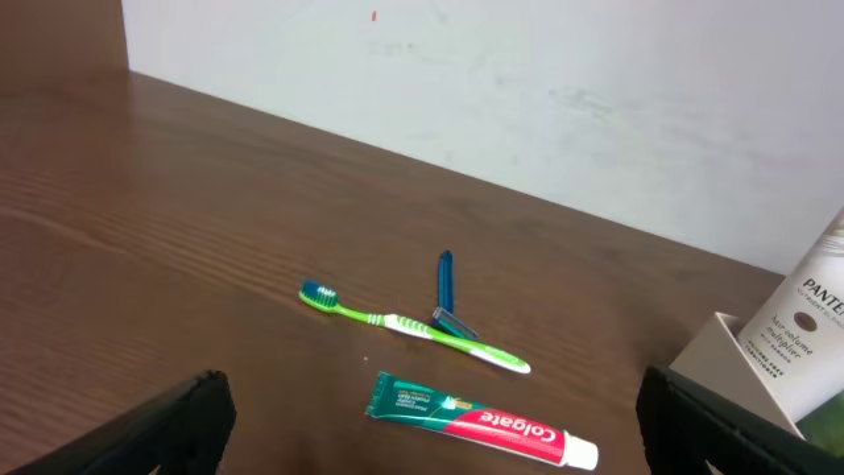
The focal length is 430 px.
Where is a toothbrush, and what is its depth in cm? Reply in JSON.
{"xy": [318, 296], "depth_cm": 32.8}
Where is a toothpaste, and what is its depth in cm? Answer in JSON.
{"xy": [405, 403], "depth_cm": 26.8}
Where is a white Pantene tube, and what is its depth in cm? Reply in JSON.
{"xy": [793, 335], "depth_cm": 24.4}
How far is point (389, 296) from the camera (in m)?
0.363
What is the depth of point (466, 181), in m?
0.597
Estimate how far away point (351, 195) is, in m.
0.489
